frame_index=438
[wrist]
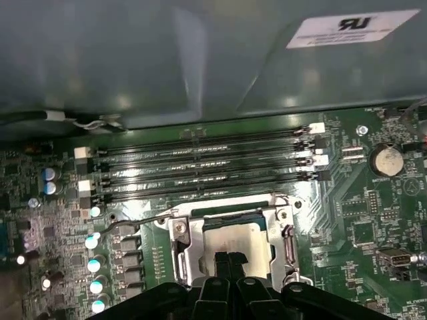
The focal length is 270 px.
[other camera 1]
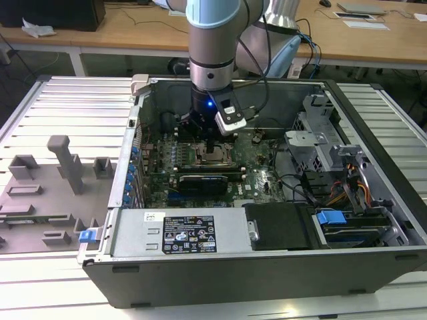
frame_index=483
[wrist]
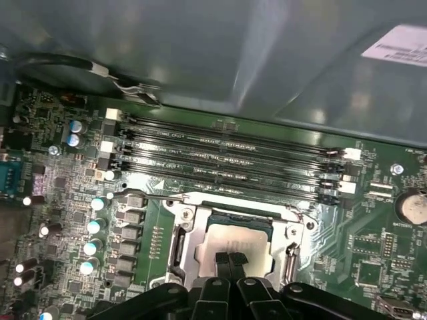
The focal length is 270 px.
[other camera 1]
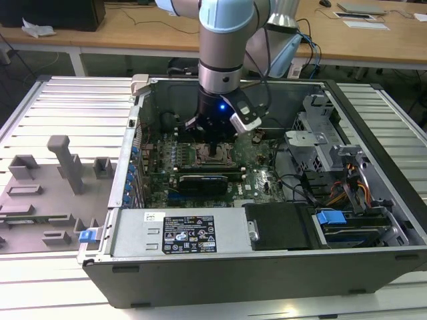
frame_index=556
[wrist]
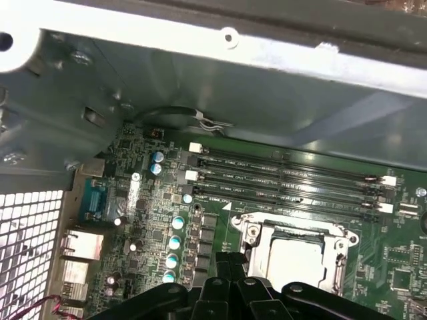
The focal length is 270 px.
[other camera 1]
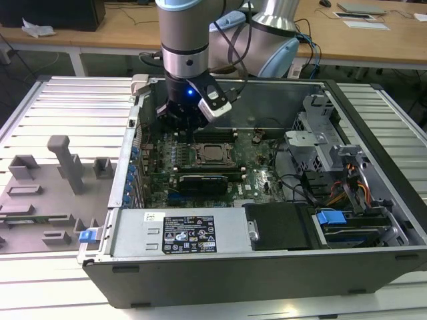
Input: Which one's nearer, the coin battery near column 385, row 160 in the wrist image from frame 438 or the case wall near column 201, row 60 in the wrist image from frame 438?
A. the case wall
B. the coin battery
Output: A
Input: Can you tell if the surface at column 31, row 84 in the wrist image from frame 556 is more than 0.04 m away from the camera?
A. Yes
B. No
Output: A
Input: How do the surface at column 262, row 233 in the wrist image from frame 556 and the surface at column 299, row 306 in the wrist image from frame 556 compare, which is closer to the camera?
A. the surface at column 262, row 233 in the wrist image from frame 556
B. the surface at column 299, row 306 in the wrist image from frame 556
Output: B
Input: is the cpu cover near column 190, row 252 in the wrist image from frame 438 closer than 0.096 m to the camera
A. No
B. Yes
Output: A
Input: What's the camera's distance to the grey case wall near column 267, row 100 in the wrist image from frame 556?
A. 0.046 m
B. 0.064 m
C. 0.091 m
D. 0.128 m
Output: D
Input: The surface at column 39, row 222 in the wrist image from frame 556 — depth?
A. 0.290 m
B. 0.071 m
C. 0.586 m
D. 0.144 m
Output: D
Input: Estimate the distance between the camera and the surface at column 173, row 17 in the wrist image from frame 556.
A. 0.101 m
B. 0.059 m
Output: B
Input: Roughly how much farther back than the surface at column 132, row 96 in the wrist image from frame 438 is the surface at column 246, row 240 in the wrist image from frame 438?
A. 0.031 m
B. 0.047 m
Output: B
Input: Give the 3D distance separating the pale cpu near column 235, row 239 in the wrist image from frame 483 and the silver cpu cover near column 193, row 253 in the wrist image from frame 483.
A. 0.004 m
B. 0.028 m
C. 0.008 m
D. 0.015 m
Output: B
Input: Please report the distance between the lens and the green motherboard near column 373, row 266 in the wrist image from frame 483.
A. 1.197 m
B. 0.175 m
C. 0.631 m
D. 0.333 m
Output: B
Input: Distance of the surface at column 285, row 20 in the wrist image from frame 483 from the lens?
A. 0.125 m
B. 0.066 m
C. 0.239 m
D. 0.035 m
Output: B
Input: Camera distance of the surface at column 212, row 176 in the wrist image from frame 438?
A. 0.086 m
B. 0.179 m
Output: B
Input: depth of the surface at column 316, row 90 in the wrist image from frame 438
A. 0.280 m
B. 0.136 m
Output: B
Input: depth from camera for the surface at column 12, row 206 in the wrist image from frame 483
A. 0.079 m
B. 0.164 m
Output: B
